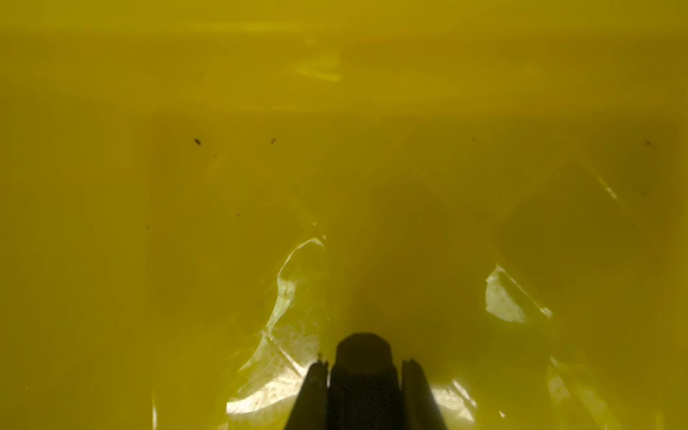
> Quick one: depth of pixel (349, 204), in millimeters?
111 mm, roughly.
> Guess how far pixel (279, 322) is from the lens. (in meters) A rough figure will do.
Approximately 0.12 m.
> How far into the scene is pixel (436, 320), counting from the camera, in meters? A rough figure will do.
About 0.12 m.
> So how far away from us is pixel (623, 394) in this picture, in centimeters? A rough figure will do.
Estimated at 11 cm.
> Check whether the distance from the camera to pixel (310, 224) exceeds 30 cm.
no
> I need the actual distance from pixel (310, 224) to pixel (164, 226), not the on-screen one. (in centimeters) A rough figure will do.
Just about 5 cm.
